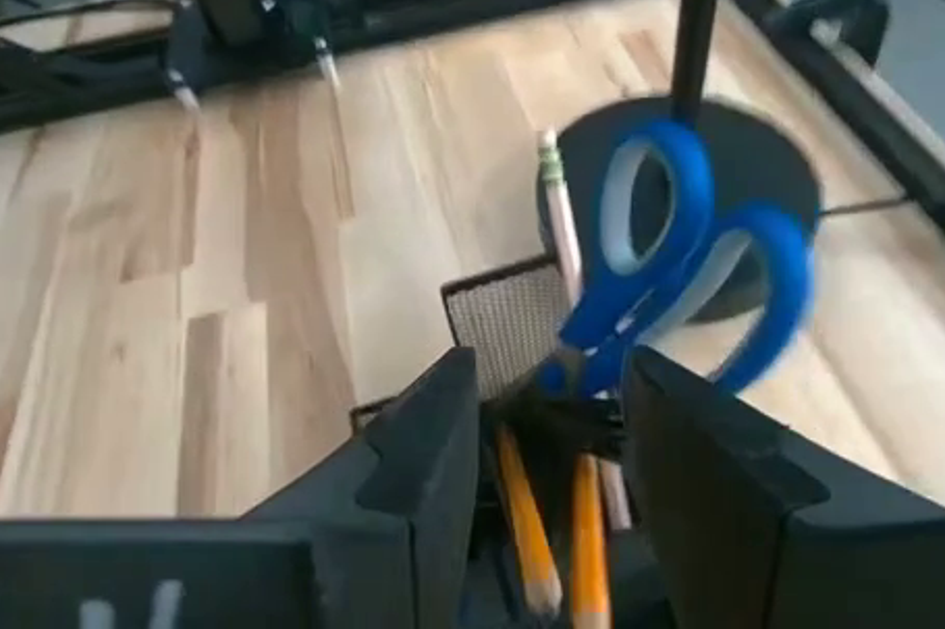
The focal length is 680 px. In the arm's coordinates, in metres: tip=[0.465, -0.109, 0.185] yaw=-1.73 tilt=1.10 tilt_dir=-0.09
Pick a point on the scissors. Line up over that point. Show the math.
Scissors: at (680, 277)
Spot straight below the gripper: (579, 549)
Gap right in the picture ≈ 0.032 m
Gap up in the picture ≈ 0.058 m
Picture right, in the arm's axes = (cos(yaw), sin(yaw)) = (cos(-1.73), sin(-1.73)) = (-0.159, -0.987)
Picture up, in the arm's axes = (-sin(yaw), cos(yaw)) = (0.987, -0.159)
Move = gap right × picture right + gap up × picture up = 0.032 × (-0.159, -0.987) + 0.058 × (0.987, -0.159) = (0.052, -0.041) m
Target = tip + move = (0.465, -0.109) + (0.052, -0.041) = (0.517, -0.150) m
Distance to move = √(0.052² + (-0.041)²) = 0.066 m
Lined up before the move (within 0.02 m)? 0.066 ≥ 0.02, so no
